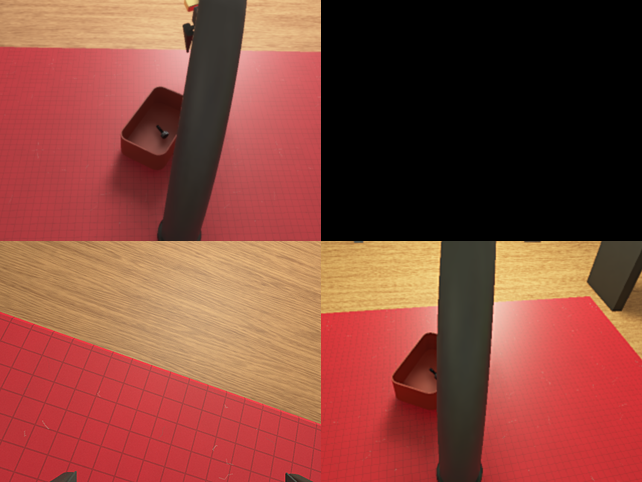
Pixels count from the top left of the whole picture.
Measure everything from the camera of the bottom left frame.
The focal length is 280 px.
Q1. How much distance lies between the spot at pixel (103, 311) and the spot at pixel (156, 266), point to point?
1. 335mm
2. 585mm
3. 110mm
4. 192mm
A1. 1. 335mm

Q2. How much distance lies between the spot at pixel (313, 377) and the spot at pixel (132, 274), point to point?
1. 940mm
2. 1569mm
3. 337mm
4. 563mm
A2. 1. 940mm

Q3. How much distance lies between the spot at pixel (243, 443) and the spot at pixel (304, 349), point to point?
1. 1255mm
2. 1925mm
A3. 1. 1255mm

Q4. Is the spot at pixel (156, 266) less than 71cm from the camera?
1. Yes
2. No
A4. 2. No

